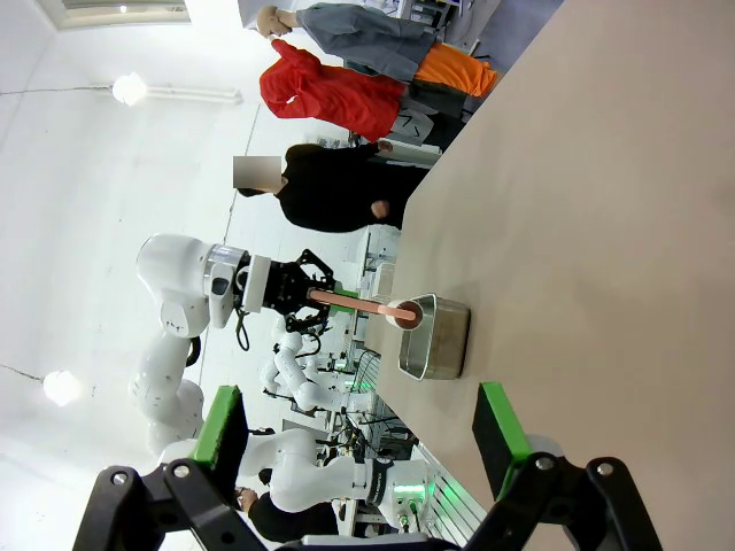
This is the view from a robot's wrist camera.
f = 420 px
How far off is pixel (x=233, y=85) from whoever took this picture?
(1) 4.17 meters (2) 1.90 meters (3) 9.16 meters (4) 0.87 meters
1

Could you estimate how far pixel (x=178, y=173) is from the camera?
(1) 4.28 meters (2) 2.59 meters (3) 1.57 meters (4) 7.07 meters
1

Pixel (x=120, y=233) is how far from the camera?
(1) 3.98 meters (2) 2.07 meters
1

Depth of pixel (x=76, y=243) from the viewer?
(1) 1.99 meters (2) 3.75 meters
2

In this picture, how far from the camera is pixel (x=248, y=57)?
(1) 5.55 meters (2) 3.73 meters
2

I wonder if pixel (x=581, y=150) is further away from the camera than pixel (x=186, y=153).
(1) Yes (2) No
2

